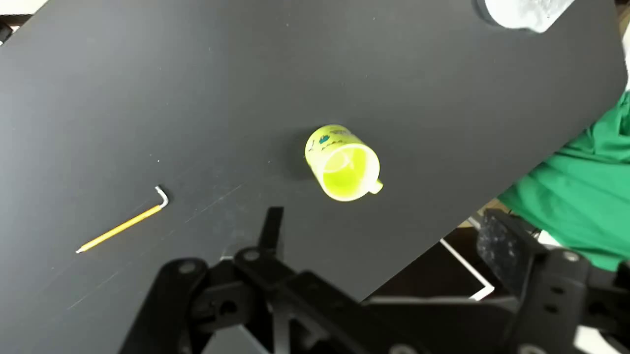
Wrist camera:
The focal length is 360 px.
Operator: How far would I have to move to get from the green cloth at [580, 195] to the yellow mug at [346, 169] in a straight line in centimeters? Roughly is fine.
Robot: 56 cm
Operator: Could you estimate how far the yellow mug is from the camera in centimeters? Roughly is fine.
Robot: 55 cm
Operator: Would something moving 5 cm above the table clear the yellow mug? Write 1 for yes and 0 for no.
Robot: 0
